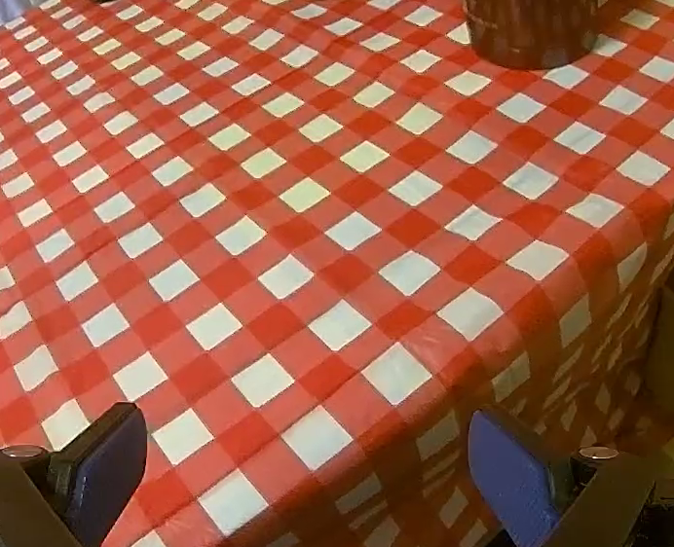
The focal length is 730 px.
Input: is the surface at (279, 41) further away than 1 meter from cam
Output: nope
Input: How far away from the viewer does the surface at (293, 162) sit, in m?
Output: Estimated at 0.536 meters.
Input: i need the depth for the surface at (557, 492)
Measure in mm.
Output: About 102 millimeters from the camera.
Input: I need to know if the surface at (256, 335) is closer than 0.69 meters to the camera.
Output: yep
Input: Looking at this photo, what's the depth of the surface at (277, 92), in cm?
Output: 60.8 centimeters from the camera.
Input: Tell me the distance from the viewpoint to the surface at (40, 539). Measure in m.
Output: Approximately 0.077 meters.
